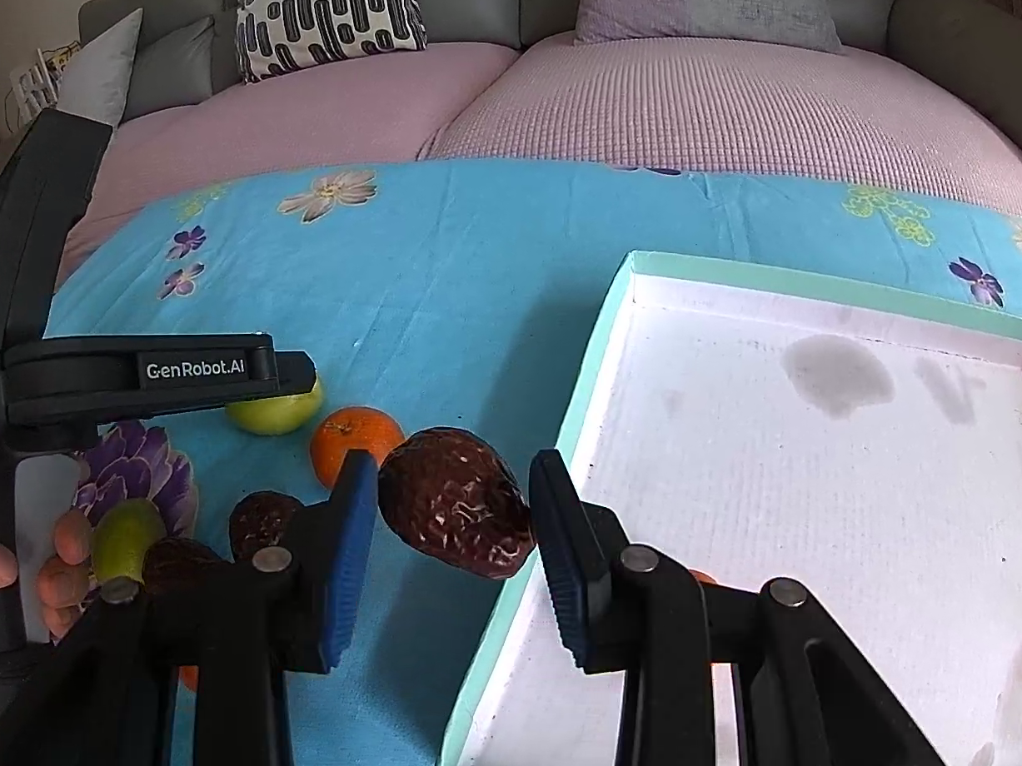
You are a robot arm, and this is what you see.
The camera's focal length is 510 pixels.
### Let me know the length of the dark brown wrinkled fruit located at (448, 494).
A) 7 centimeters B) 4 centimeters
B

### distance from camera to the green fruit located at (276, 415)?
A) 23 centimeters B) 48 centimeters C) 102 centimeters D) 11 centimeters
A

